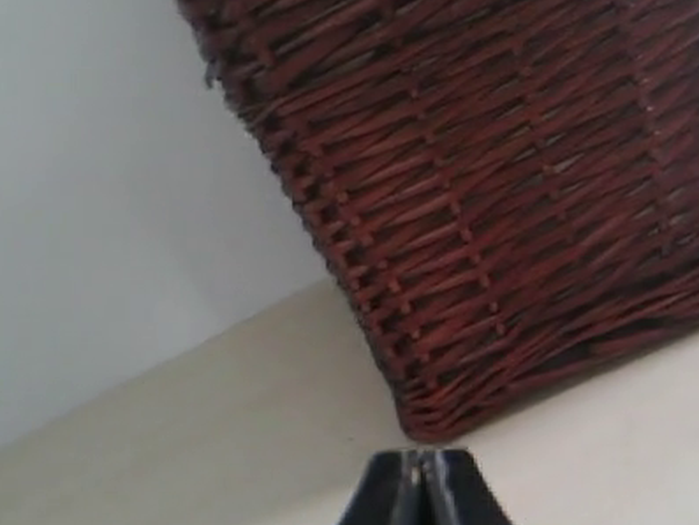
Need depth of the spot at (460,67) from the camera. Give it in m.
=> ~0.37 m
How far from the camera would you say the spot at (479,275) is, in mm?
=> ~420 mm
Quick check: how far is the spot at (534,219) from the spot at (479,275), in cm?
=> ~4 cm
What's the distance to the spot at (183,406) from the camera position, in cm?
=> ~63 cm
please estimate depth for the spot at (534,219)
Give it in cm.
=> ~41 cm
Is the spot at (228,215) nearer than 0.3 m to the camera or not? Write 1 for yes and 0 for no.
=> 0
